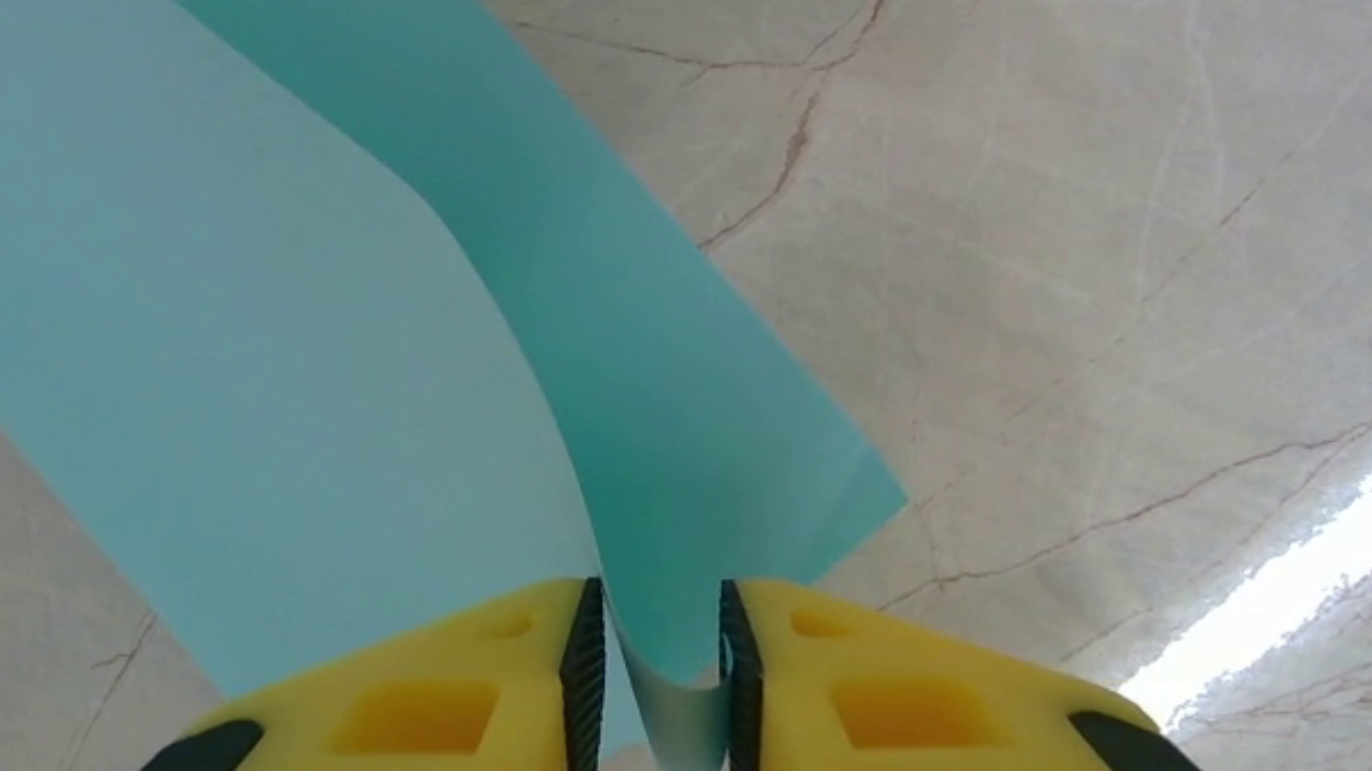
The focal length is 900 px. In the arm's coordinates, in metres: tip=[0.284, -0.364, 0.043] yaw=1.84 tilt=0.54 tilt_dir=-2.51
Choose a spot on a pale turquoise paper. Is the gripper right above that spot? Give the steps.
Pale turquoise paper: pixel (720, 466)
Spot straight below the gripper: (698, 567)
Gap right in the image ≈ 0.003 m
Gap up in the image ≈ 0.014 m
Image right, in the arm's axes = (cos(yaw), sin(yaw)) = (cos(1.84), sin(1.84)) = (-0.266, 0.964)
Image up, in the arm's axes = (-sin(yaw), cos(yaw)) = (-0.964, -0.266)
Move = gap right · image right + gap up · image up = 0.003 · (-0.266, 0.964) + 0.014 · (-0.964, -0.266) = (-0.014, -0.001) m
Target = tip + move = (0.284, -0.364) + (-0.014, -0.001) = (0.270, -0.365) m
Distance to move = √((-0.014)² + (-0.001)²) = 0.014 m
Lined up (within 0.02 m)? 0.014 < 0.02, so yes
